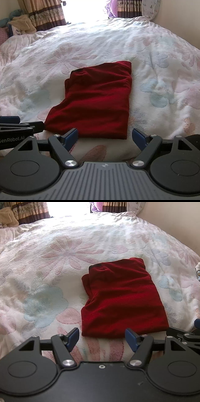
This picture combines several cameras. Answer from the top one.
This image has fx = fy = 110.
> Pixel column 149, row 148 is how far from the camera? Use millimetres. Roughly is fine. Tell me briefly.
71 mm, roughly.
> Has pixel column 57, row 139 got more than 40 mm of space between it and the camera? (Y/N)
Y
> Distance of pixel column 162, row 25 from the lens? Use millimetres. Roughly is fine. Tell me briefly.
1538 mm.
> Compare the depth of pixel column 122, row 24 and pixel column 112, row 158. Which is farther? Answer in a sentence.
Pixel column 122, row 24 is further.
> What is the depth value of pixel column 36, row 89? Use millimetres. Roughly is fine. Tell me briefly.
Somewhere near 494 mm.
